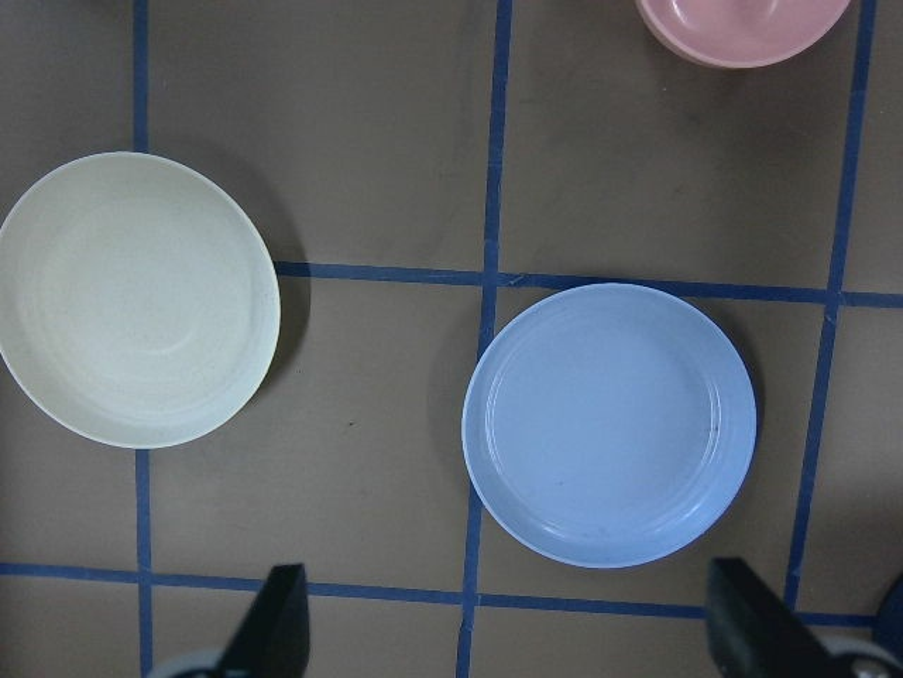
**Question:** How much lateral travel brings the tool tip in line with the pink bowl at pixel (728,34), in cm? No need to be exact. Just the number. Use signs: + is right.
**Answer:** +16

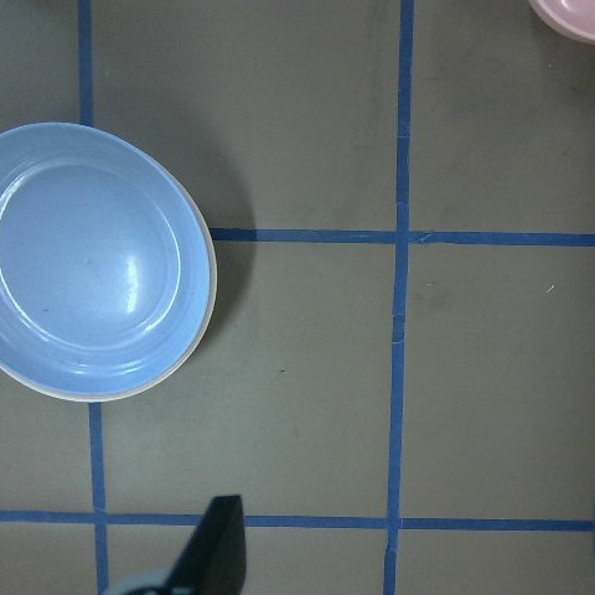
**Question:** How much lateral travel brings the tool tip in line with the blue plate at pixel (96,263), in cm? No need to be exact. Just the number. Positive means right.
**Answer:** -23

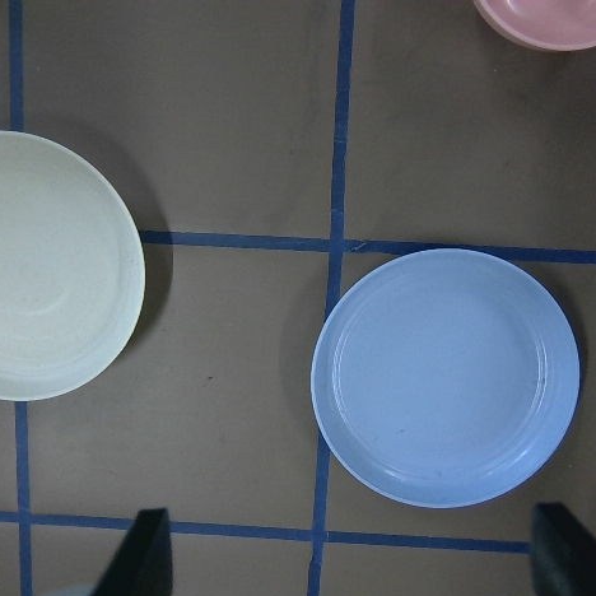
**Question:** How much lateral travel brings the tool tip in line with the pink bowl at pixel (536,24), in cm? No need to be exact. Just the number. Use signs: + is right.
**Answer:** +15

